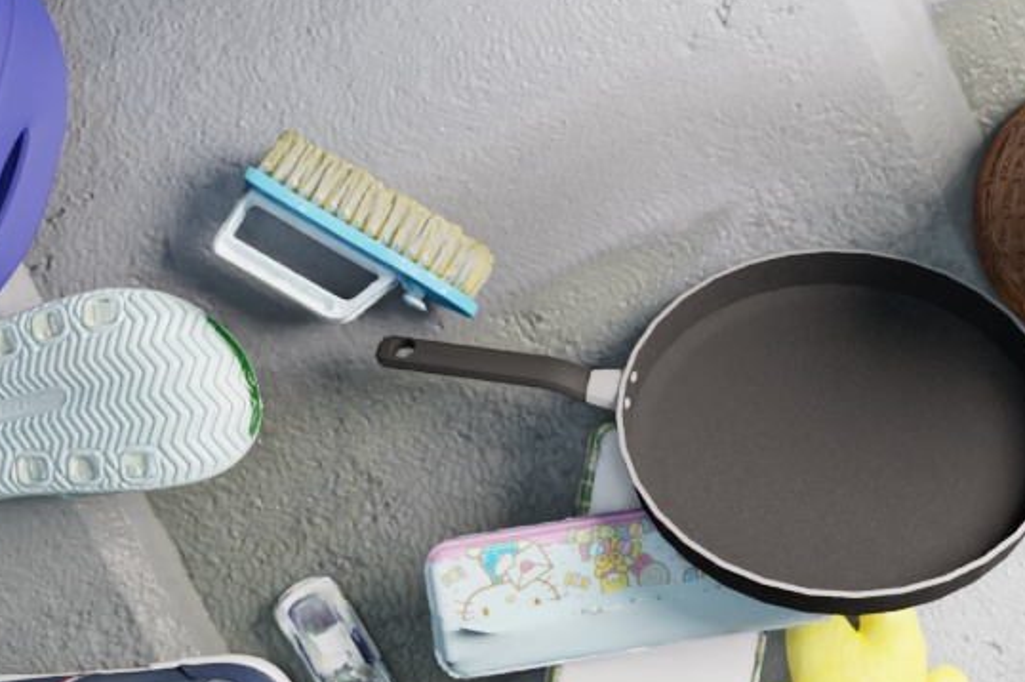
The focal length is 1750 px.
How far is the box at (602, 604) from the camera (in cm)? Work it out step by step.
Edge pixels: (450, 676), (824, 614)
Real span ≈ 19.6 cm
Span in the image = sqrt((824 - 450)^2 + (676 - 614)^2) = 379 px
Distance from the camera = focal length * real span / span in the image = 1750 * 19.6 / 379 = 90.5 cm
